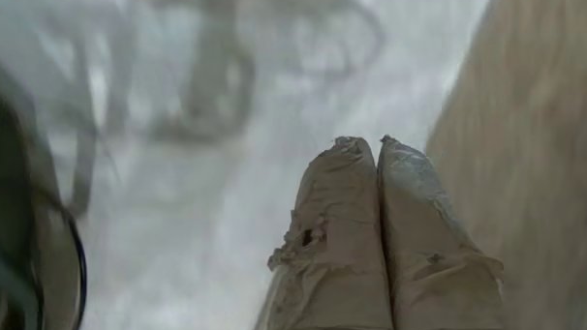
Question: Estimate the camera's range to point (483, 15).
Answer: About 62.1 centimetres from the camera.

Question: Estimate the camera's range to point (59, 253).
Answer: About 72.5 centimetres from the camera.

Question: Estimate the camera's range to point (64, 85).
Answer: About 61.7 centimetres from the camera.

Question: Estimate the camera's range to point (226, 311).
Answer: About 83.1 centimetres from the camera.

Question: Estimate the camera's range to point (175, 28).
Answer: About 59.4 centimetres from the camera.

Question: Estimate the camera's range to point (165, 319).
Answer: About 81.9 centimetres from the camera.

